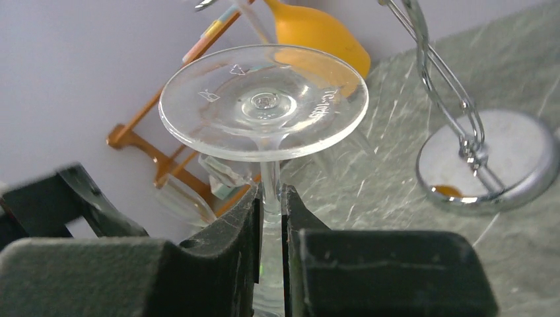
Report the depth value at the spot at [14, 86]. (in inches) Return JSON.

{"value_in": 23.7}

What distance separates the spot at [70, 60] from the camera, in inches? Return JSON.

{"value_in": 26.0}

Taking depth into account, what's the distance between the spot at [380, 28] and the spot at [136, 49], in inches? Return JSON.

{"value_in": 24.0}

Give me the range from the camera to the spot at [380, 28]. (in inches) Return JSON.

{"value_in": 24.1}

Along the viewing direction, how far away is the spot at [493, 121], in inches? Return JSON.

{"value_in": 13.8}

